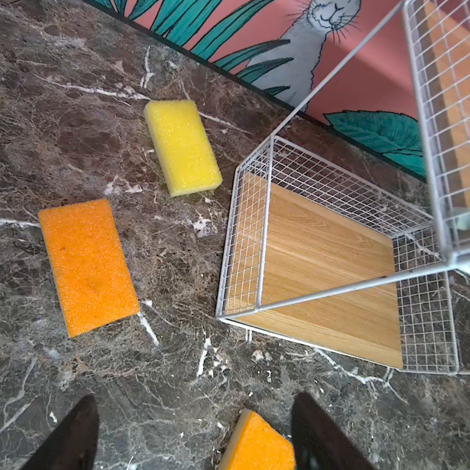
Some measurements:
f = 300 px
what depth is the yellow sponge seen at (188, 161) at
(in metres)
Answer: 0.374 m
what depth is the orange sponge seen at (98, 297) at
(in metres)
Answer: 0.288 m
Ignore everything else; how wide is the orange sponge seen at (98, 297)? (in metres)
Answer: 0.065 m
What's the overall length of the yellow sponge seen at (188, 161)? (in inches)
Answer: 4.6 in
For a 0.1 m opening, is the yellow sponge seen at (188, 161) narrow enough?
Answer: Yes
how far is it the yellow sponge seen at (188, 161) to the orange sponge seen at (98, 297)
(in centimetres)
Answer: 18.6 cm
